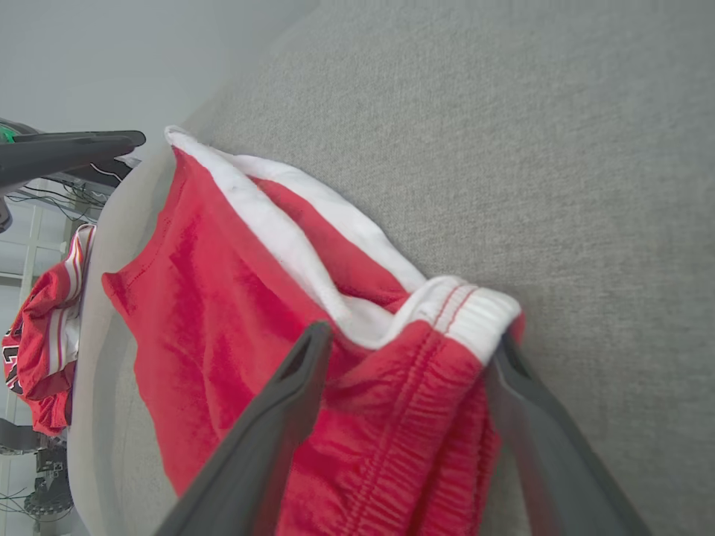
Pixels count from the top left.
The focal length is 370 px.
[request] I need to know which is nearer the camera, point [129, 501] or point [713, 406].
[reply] point [713, 406]
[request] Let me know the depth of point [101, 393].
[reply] around 39.9 cm
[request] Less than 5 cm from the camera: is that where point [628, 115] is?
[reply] no
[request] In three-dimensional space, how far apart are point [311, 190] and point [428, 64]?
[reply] around 7.8 cm
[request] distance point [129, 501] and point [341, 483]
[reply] around 29.1 cm
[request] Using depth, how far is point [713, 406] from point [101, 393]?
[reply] around 48.2 cm
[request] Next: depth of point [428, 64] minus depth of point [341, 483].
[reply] around 4.8 cm
